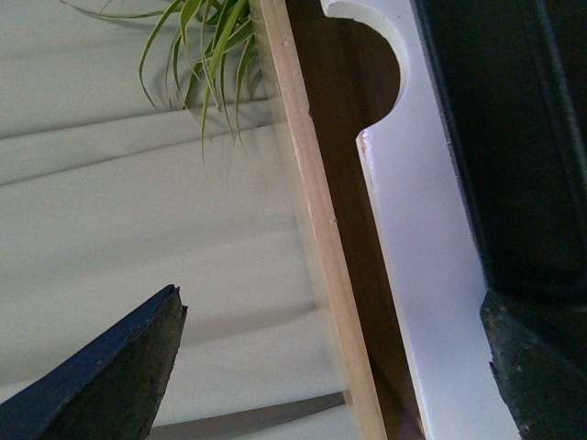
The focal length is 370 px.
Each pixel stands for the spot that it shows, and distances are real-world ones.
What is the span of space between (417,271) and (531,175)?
0.036 meters

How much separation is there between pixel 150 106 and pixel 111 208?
13.1 cm

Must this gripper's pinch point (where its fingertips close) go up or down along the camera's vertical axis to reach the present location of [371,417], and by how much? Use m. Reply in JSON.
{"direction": "down", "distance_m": 0.065}

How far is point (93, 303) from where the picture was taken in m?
0.447

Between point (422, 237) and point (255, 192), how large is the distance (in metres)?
0.365

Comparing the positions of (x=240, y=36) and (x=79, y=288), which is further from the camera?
(x=79, y=288)

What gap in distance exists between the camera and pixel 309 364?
43.1 cm

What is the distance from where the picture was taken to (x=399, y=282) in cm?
10.0

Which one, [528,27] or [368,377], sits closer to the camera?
[528,27]

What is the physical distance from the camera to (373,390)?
157mm

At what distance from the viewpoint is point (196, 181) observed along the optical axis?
1.455ft

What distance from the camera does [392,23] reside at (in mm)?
102

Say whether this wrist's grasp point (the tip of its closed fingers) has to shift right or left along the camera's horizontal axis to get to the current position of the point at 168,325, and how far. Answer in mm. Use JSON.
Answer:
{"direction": "left", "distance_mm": 41}

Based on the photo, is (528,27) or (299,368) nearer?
(528,27)

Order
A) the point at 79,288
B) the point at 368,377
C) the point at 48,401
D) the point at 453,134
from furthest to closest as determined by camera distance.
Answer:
the point at 79,288 → the point at 368,377 → the point at 453,134 → the point at 48,401

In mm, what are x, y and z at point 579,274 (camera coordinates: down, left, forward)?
(11, -61, 77)

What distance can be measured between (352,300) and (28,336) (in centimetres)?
46.1

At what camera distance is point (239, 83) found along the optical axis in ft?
1.390

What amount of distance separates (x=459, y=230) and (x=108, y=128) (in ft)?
1.443

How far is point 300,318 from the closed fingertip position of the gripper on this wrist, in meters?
0.356

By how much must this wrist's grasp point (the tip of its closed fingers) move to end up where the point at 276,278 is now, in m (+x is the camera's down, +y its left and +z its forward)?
(0.048, 0.031, 0.356)

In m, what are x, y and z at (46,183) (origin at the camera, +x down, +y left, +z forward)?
(-0.048, 0.288, 0.423)

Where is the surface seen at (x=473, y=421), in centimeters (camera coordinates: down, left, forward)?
(5.4, -4.9, 9.9)

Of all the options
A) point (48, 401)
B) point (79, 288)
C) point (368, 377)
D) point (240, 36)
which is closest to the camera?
point (48, 401)

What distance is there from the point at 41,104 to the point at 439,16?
0.484 metres

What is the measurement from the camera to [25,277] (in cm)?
43.6

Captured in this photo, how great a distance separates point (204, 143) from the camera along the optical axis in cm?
44.3
